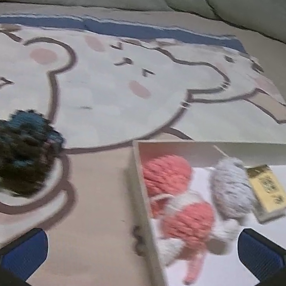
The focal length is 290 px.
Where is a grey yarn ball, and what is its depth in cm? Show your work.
Position in the image: (232, 193)
Edges: (211, 195), (249, 183)
Apparent size = √((249 - 211)² + (195 - 183)²) = 40 px
True size ≈ 4.9 cm
Depth = focal length · true size / apparent size = 290 · 4.9 / 40 = 35.5 cm
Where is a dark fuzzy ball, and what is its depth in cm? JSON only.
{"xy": [26, 158], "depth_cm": 27.0}
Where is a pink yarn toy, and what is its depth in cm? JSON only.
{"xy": [176, 191], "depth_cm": 31.0}
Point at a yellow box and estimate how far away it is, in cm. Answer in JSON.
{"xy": [267, 193], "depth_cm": 35.9}
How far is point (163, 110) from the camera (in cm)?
44.8
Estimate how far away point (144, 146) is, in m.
0.331
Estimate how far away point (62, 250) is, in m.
0.271
